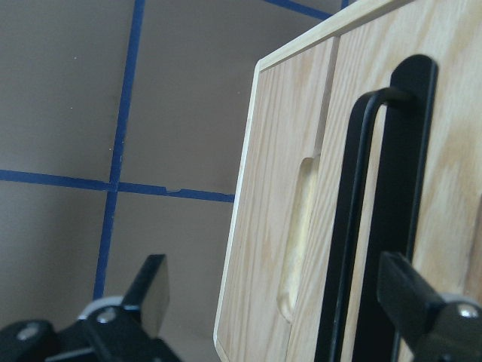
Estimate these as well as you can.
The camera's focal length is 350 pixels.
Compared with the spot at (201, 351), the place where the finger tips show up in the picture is higher.
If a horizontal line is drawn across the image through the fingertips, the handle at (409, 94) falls above it.
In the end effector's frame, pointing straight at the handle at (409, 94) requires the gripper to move up.
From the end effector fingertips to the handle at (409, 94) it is 109 millimeters.
